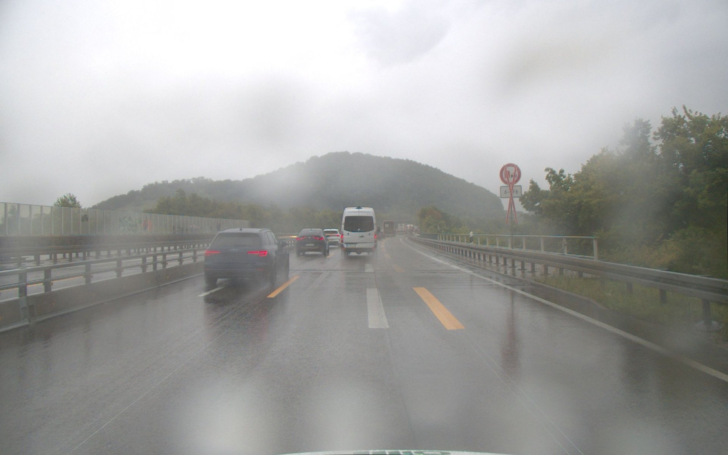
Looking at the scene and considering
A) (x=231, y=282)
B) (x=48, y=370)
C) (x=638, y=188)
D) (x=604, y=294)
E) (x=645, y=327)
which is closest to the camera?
(x=48, y=370)

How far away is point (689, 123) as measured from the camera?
2944 centimetres

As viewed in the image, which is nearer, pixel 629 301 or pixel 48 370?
pixel 48 370

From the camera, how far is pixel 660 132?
31.4 meters

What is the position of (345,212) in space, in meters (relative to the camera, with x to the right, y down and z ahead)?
(-1.27, -0.55, 32.11)

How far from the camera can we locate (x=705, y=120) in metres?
28.7

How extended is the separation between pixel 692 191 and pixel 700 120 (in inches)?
153

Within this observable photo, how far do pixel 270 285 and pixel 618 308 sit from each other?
7.95 metres

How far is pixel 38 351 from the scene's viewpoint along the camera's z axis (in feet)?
29.2

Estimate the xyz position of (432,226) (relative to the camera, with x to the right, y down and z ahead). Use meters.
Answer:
(2.26, 0.10, 21.98)

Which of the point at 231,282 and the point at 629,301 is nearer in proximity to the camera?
the point at 629,301

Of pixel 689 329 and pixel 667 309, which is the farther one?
pixel 667 309

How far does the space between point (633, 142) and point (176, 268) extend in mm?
23811

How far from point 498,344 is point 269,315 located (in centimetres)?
989

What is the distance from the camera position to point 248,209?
48.4 ft

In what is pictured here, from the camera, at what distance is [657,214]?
93.0 feet

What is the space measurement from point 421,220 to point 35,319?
1408 cm

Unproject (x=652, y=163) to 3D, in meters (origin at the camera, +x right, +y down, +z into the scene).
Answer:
(13.43, -2.74, 29.09)

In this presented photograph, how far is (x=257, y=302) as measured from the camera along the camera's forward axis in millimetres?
14671

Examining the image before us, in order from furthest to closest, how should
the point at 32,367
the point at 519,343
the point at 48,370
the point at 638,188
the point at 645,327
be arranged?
the point at 638,188 → the point at 519,343 → the point at 645,327 → the point at 32,367 → the point at 48,370

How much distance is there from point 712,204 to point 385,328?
23094 millimetres

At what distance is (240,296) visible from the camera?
47.7 ft

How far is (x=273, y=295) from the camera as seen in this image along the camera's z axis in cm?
1350
